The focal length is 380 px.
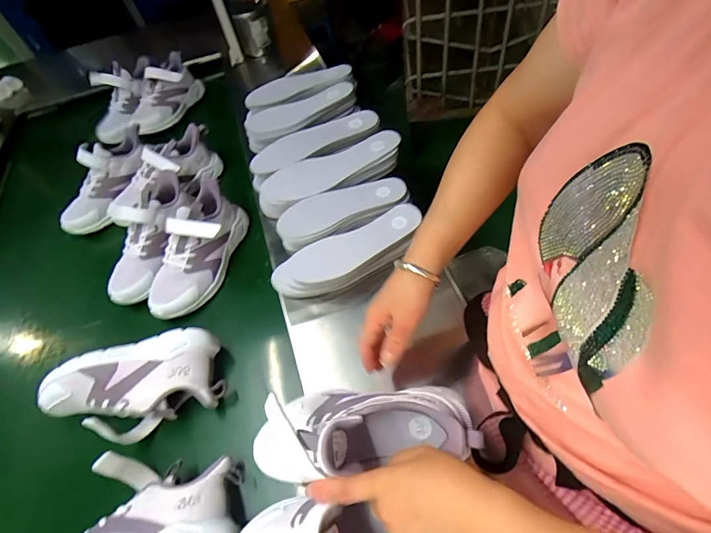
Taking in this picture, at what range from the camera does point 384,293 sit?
0.383 metres

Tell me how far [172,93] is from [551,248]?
0.946 metres

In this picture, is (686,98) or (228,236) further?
(228,236)

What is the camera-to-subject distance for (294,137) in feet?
2.252

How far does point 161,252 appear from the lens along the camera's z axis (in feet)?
2.019

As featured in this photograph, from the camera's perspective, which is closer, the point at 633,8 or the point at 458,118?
the point at 633,8

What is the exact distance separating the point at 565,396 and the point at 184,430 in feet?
1.462

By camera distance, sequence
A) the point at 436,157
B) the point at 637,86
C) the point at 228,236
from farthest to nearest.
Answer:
the point at 436,157
the point at 228,236
the point at 637,86

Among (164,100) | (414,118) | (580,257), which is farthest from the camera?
(414,118)

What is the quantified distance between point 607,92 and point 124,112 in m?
1.014

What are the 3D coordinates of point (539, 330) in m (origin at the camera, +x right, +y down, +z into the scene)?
(0.141, 0.049, 0.291)

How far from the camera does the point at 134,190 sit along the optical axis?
0.707 meters

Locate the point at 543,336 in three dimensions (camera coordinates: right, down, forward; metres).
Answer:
(0.142, 0.053, 0.287)

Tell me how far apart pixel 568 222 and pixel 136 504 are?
0.487 m

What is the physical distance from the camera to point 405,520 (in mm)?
272

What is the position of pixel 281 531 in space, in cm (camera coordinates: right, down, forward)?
(-6.7, 24.0, 34.4)

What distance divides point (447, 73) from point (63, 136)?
1337 mm

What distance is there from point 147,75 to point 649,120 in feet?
3.262

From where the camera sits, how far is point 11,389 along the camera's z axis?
24.48 inches

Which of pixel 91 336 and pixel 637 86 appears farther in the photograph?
pixel 91 336

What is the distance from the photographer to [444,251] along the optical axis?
387 millimetres

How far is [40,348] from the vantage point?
660mm

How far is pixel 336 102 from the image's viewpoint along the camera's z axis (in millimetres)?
725
